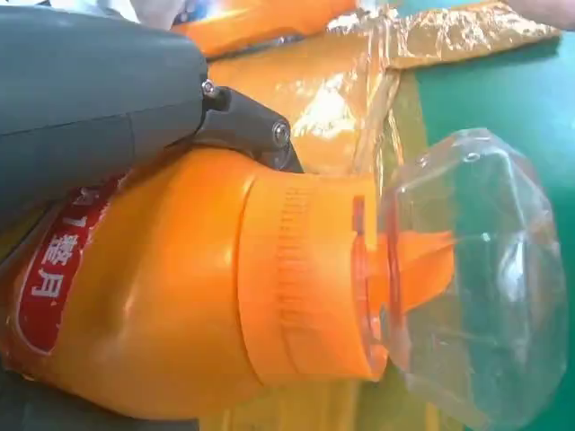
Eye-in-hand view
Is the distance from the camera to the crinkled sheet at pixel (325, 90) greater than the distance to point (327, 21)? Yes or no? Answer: No
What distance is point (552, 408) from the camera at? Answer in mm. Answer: Close to 110 mm.
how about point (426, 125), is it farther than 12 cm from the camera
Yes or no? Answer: Yes
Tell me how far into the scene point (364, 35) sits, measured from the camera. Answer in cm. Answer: Point (364, 35) sits about 37.1 cm away.
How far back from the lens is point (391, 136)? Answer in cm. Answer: It's about 23.3 cm away.
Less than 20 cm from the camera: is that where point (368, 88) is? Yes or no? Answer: No
